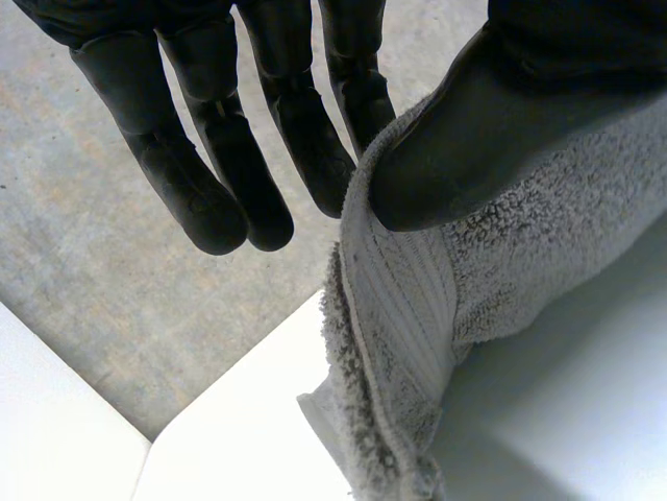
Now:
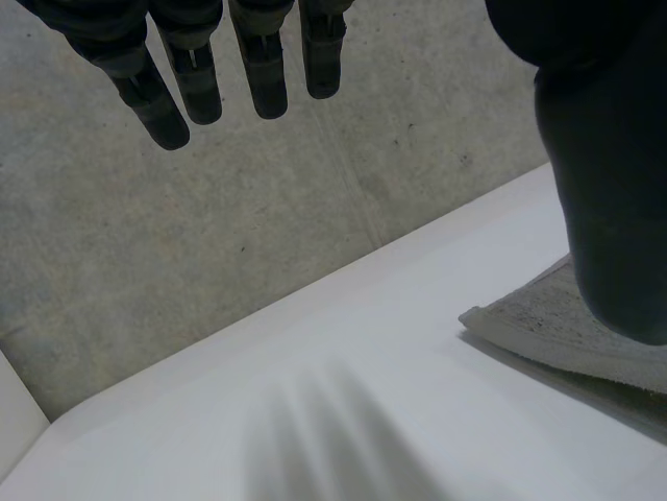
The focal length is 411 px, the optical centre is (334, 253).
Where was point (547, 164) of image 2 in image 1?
hidden
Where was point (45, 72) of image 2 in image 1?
[74, 163]
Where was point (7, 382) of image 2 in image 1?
[112, 417]
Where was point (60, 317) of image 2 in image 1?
[136, 357]
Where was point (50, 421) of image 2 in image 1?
[151, 440]
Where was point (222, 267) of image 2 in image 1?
[254, 285]
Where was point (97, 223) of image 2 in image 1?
[145, 275]
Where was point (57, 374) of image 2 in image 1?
[145, 403]
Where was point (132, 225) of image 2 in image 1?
[174, 269]
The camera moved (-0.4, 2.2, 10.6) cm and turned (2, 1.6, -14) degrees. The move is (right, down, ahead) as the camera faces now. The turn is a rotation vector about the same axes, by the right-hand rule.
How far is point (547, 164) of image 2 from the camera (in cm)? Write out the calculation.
In image 1: hidden, so can't triangulate
Estimated depth ≈ 75.6 cm
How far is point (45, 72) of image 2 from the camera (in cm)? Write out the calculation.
In image 1: (74, 163)
Lens distortion: small
Without the rotation = (74, 163) rotated by (-2, -1.6, 14) degrees = (89, 114)
Shift in x = 89 − 45 = 44 px
Pixels from centre = 89 − 334 = -245 px
Depth = (focal length × move right − pixels from centre × move ahead) / shift = (411 × (-0.4) − (-245) × 10.6) / 44 = (-164.4 − (-2597)) / 44 = 2432.6 / 44 = 55.3 cm
